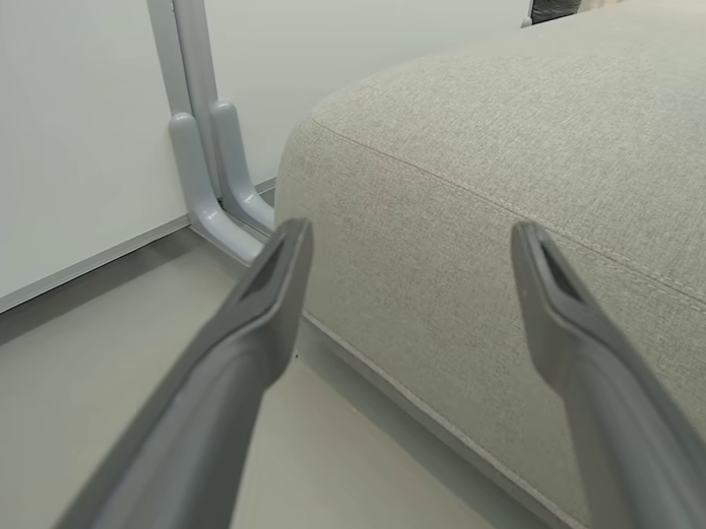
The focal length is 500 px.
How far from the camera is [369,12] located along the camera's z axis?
840 millimetres

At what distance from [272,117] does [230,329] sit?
772 mm

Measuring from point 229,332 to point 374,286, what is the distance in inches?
13.96

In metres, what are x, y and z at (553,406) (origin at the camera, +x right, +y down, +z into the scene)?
(0.136, 0.097, 0.337)

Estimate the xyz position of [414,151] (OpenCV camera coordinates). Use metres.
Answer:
(0.051, -0.092, 0.394)

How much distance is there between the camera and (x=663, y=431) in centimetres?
6.2

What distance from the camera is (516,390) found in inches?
14.11

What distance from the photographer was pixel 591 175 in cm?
33.3

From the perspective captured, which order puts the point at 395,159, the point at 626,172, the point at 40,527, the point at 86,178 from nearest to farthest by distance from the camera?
the point at 626,172 → the point at 395,159 → the point at 40,527 → the point at 86,178

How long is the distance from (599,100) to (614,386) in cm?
41.5

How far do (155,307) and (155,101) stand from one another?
28.6cm

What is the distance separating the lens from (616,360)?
0.07m

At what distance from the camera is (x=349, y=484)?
1.744ft

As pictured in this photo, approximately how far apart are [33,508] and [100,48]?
0.49 meters

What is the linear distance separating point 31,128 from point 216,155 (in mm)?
244

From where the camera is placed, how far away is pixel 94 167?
641 mm

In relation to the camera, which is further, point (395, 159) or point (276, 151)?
point (276, 151)

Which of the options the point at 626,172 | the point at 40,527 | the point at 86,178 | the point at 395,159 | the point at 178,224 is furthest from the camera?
the point at 178,224

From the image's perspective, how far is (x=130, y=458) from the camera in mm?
63

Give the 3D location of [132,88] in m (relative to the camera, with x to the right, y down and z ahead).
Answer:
(-0.278, -0.223, 0.627)

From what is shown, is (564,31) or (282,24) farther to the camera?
(282,24)

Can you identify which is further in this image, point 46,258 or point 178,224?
point 178,224

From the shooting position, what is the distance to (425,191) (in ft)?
1.24
